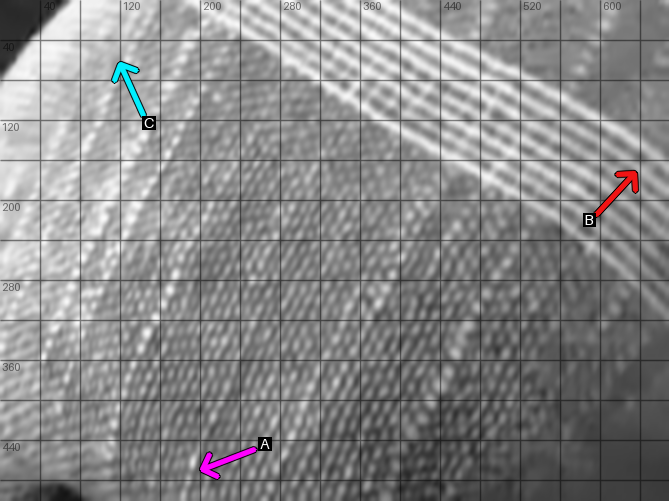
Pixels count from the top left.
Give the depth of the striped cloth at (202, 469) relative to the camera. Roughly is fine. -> 74 millimetres
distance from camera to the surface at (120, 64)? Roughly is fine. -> 83 millimetres
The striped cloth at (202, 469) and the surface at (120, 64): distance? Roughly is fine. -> 32 millimetres
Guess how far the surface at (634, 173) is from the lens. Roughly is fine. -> 81 millimetres
